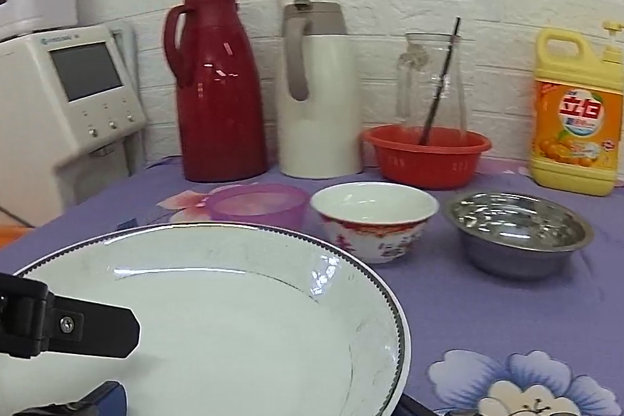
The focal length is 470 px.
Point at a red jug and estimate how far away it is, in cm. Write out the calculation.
Location: (219, 97)
Edges: (175, 89), (258, 75)
Apparent span = sqrt((258 - 175)^2 + (89 - 75)^2) = 84 px
True span: about 12.5 cm
Distance from the camera = focal length * true span / apparent span = 470 * 12.5 / 84 = 69.9 cm
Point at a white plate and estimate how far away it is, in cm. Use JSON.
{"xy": [225, 366], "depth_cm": 15.8}
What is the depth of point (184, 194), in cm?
61.9
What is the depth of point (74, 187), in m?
0.771
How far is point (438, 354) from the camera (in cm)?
28.7
